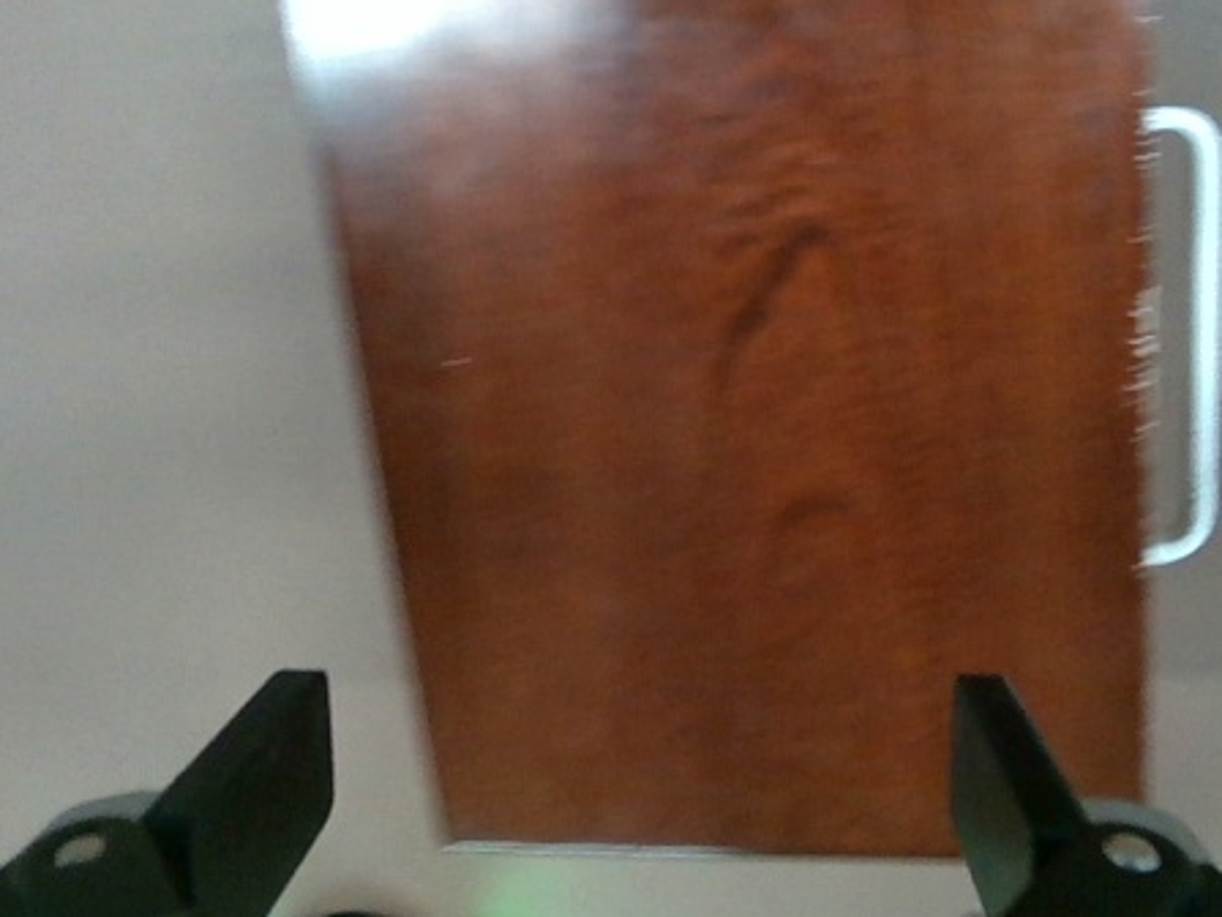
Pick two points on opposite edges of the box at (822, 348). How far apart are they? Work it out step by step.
Real span: about 25.4 cm
Edges: (366, 409), (1139, 307)
Apparent span = sqrt((1139 - 366)^2 + (409 - 307)^2) = 780 px
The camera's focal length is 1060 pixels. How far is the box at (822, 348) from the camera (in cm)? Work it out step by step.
Distance = focal length * real span / apparent span = 1060 * 25.4 / 780 = 34.5 cm
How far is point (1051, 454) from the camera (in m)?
0.33
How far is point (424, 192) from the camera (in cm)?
34.1
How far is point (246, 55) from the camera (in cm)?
56.2
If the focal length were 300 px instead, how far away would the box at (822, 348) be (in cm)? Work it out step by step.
Distance = focal length * real span / apparent span = 300 * 25.4 / 780 = 9.8 cm
